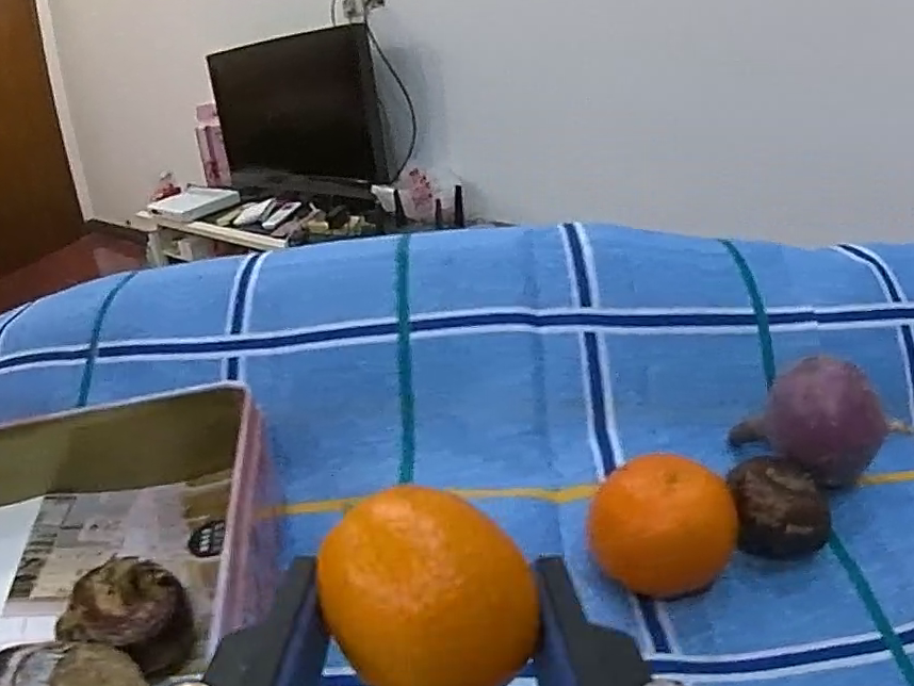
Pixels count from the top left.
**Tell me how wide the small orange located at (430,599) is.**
Probably around 38 mm.

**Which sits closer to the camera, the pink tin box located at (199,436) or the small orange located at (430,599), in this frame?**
It looks like the small orange is nearer.

